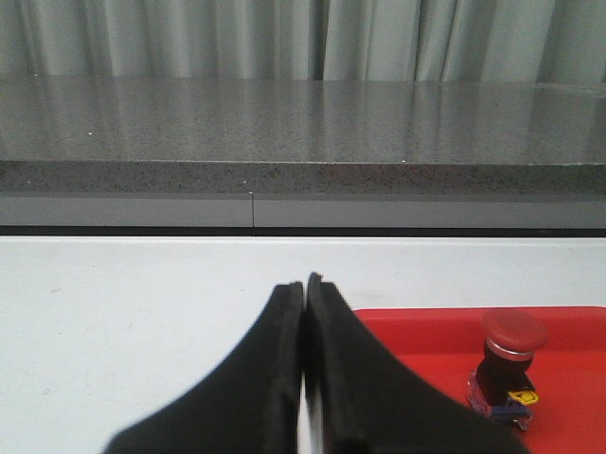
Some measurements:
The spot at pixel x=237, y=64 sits one thousand seventeen millimetres from the camera.
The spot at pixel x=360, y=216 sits five hundred seventy-one millimetres from the camera.
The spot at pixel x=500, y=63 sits one thousand forty-seven millimetres from the camera.
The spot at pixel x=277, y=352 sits eighty-three millimetres from the camera.
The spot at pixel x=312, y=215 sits five hundred sixty-nine millimetres from the camera.
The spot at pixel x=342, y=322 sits ninety-five millimetres from the camera.
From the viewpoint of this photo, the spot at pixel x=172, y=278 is four hundred eighty-two millimetres away.
